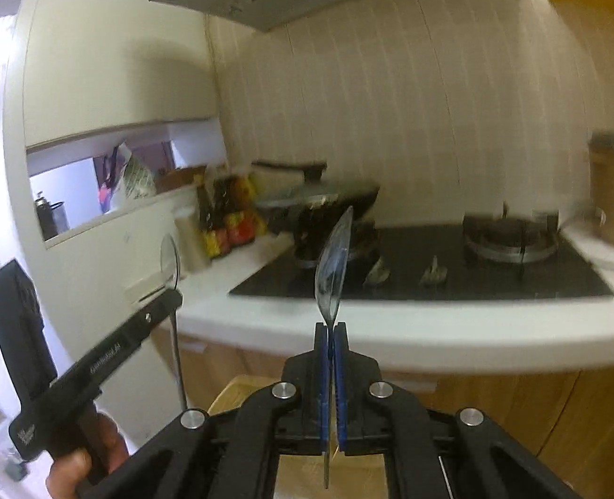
Does pixel (149,50) or pixel (495,218) sit farther from the camera?
Pixel (149,50)
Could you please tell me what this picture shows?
The picture shows a kitchen with a stove on a white countertop, seen from behind a black two-fingered gripper that is holding a shiny, spoon-like utensil.
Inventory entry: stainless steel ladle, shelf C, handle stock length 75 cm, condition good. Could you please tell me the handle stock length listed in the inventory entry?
The listed handle stock length is 75 cm.
From where this photo was taken, how far away is the counter seen at (425,329), in mm? Roughly is fine.
344 mm
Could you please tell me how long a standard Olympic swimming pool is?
A standard Olympic swimming pool is 50 metres long.
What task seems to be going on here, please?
Someone seems to be using a gripper to handle a spoon-like utensil in a kitchen.
the depth at pixel (539,85), in mm? Roughly is fine.
520 mm
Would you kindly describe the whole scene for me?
This is a kitchen with a tiled wall, a white countertop and wood-coloured cabinets below it. A dark, lidded pan sits on the left side of a black cooktop, with several bottles next to it. In the foreground there is a black gripper, and a hand can be seen holding a black device at the left.
